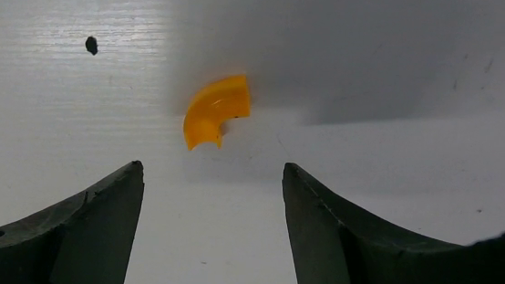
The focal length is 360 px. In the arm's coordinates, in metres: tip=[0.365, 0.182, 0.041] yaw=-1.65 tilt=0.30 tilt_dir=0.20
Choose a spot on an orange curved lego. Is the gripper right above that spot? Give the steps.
Orange curved lego: pixel (223, 100)
Going straight down, the gripper lands at: (217, 139)
Gap right in the picture ~ 0.003 m
Gap up in the picture ~ 0.020 m
Picture right, in the arm's axes = (cos(yaw), sin(yaw)) = (cos(-1.65), sin(-1.65)) = (-0.079, -0.997)
Picture up, in the arm's axes = (-sin(yaw), cos(yaw)) = (0.997, -0.079)
Move = gap right * picture right + gap up * picture up = 0.003 * (-0.079, -0.997) + 0.020 * (0.997, -0.079) = (0.020, -0.005) m
Goal = tip + move = (0.365, 0.182) + (0.020, -0.005) = (0.385, 0.177) m
Length of the move = sqrt(0.020**2 + (-0.005)**2) = 0.021 m
Lined up (within 0.02 m)? 0.021 >= 0.02, so no
